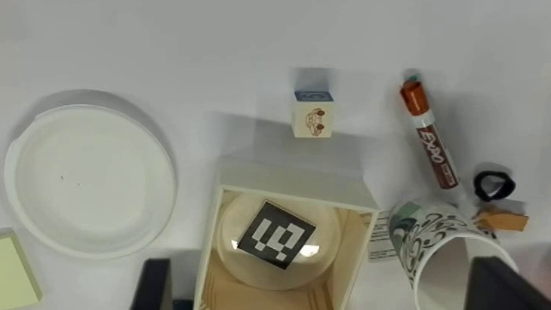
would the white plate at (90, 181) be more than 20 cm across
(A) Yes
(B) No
B
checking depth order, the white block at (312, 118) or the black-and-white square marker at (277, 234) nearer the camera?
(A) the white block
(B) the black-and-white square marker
A
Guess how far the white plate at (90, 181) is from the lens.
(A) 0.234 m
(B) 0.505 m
B
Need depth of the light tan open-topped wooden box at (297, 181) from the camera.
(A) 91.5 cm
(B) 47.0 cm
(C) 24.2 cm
B
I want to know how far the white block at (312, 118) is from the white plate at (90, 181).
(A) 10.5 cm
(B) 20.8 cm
B
